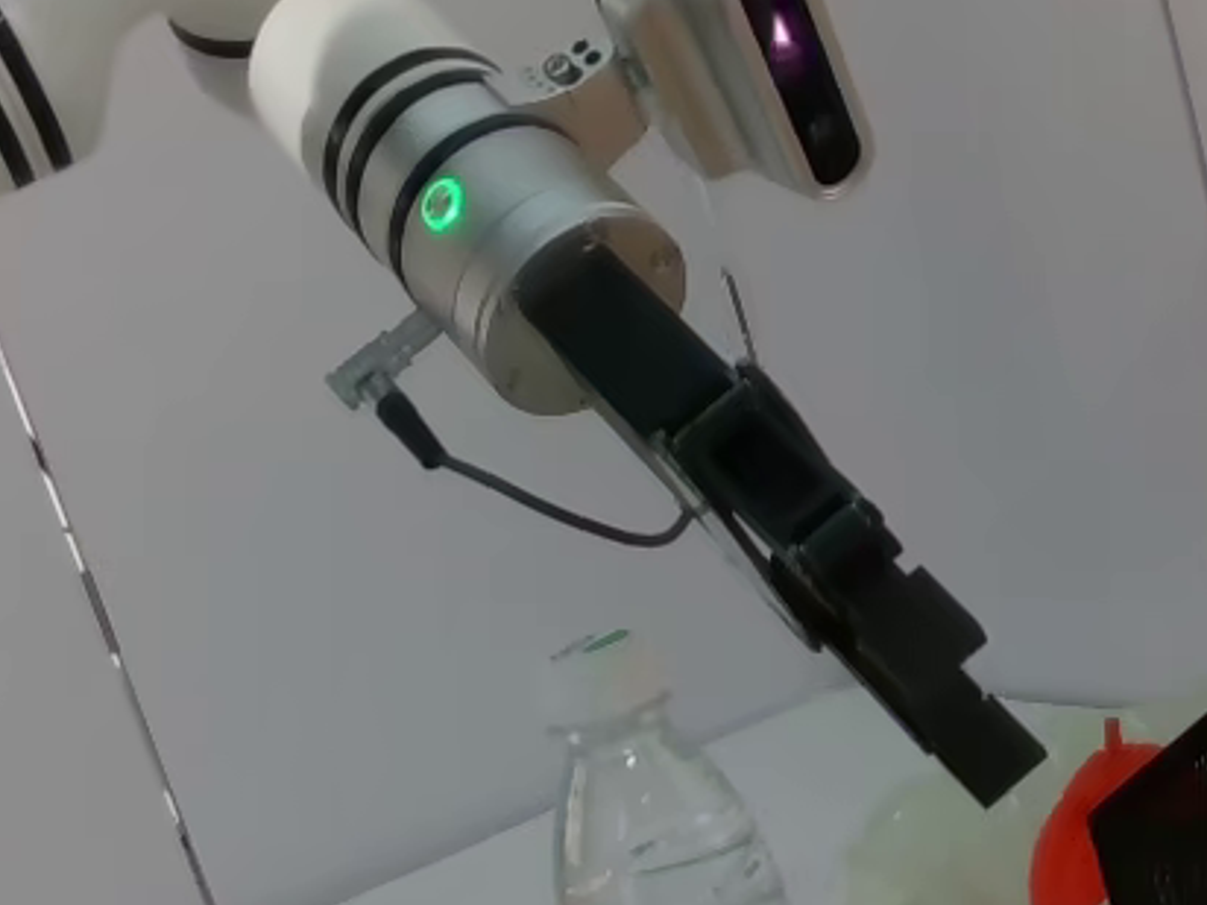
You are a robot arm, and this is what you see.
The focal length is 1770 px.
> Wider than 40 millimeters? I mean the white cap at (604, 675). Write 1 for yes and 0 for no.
0
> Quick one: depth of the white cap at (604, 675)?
It's 45 centimeters away.
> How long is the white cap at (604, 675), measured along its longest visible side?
About 3 centimeters, I think.
